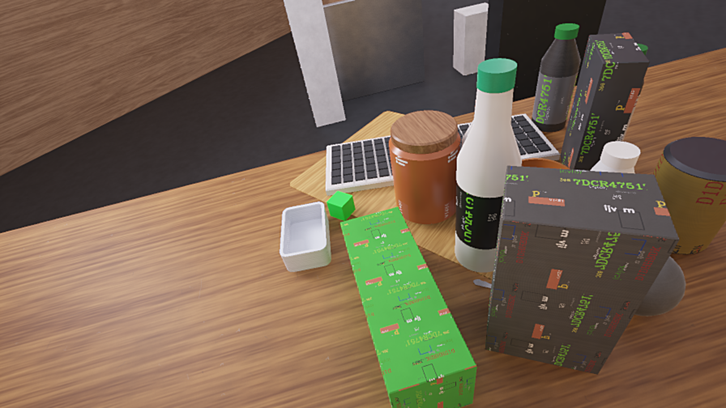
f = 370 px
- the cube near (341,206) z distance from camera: 51.0 centimeters
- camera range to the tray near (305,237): 51.0 centimeters
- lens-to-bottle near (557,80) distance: 56.0 centimeters
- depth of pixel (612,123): 42.6 centimeters
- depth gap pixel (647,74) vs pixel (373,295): 37.7 centimeters
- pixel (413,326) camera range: 30.8 centimeters
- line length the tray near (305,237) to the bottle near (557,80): 44.7 centimeters
